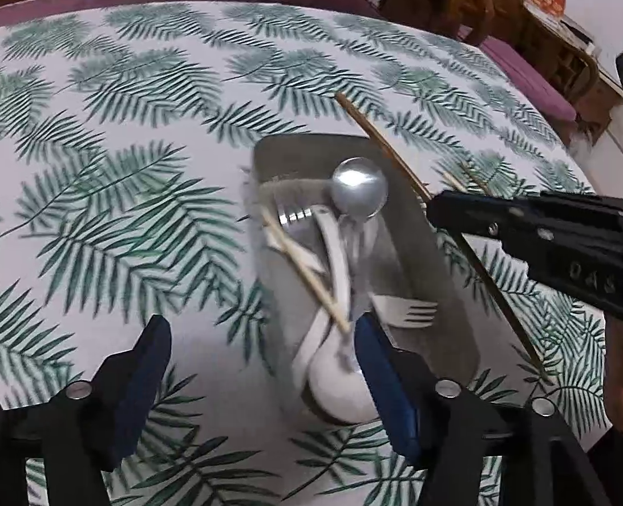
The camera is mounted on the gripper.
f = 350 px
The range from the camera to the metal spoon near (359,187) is 26.7 centimetres.
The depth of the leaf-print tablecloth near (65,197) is 24.2 centimetres.
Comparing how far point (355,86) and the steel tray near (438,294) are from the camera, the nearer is the steel tray near (438,294).
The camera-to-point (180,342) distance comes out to 21.4 centimetres.
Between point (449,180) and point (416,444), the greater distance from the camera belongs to point (449,180).
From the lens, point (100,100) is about 31.3 centimetres away.
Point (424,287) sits 25.9 centimetres from the camera.
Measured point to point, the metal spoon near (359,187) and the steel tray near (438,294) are 10.0 centimetres apart.
